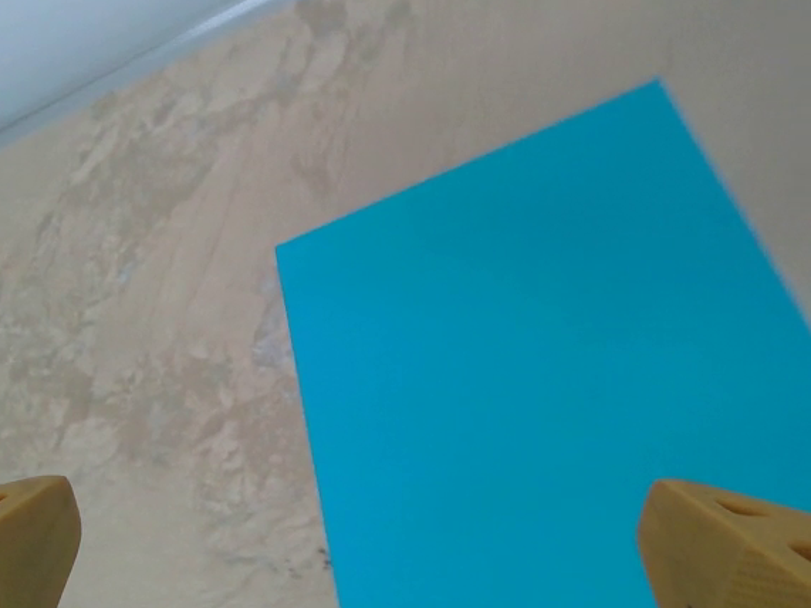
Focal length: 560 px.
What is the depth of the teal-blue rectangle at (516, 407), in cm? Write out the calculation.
Physical size ≈ 19.7 cm
Endpoints: (320, 494), (785, 290)
Apparent size = √((785 − 320)² + (494 − 290)²) = 508 px
Depth = focal length × physical size / apparent size = 560 × 19.7 / 508 = 21.7 cm
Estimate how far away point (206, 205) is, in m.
0.330
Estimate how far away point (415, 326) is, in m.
0.252
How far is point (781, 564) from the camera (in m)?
0.064
